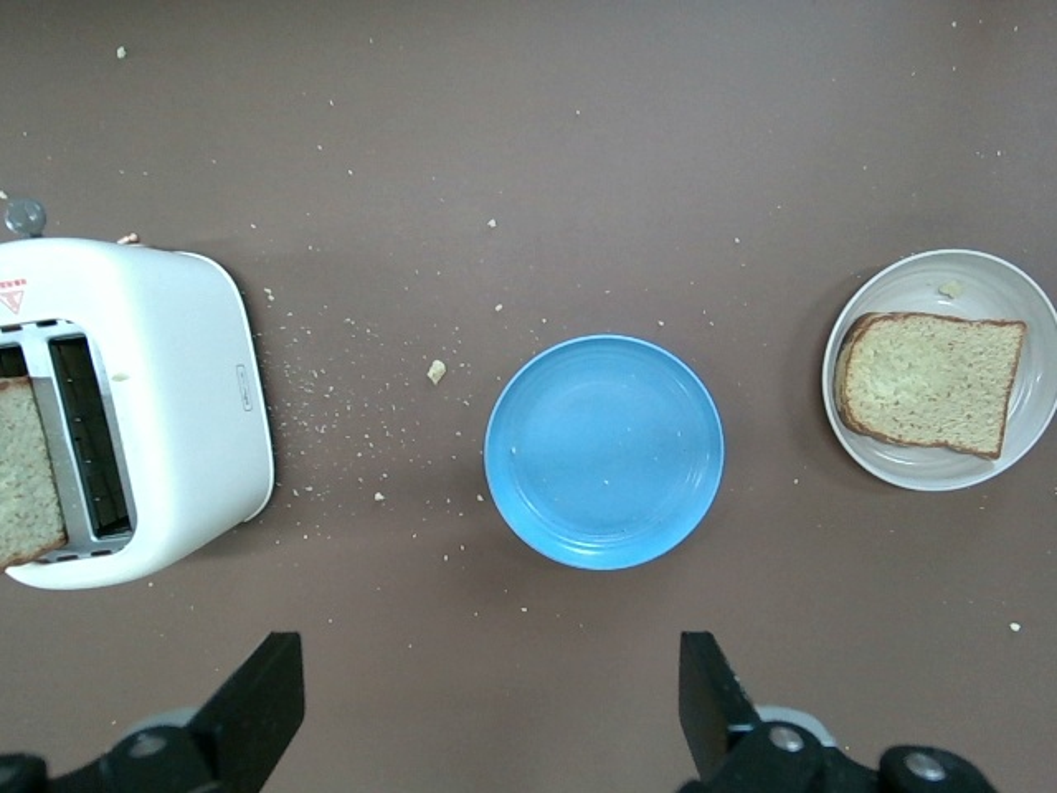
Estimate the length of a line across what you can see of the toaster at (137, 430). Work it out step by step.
Real span ≈ 21.1 cm
Edge pixels: (131, 247), (142, 575)
Span in the image = √((142 - 131)² + (575 - 247)²) = 328 px
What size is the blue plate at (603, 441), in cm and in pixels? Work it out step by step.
Real span ≈ 19.8 cm
Edge pixels: (520, 536), (688, 368)
Span in the image = √((688 - 520)² + (536 - 368)²) = 238 px
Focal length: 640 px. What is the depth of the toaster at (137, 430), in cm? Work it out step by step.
Depth = focal length × real span / span in the image = 640 × 21.1 / 328 = 41.2 cm
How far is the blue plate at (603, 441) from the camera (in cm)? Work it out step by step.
Depth = focal length × real span / span in the image = 640 × 19.8 / 238 = 53.2 cm
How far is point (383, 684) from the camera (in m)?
0.582
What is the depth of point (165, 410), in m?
0.400
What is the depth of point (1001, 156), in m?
0.516
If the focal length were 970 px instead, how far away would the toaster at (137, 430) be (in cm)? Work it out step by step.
Depth = focal length × real span / span in the image = 970 × 21.1 / 328 = 62.4 cm
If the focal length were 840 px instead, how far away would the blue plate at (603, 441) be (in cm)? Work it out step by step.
Depth = focal length × real span / span in the image = 840 × 19.8 / 238 = 69.9 cm
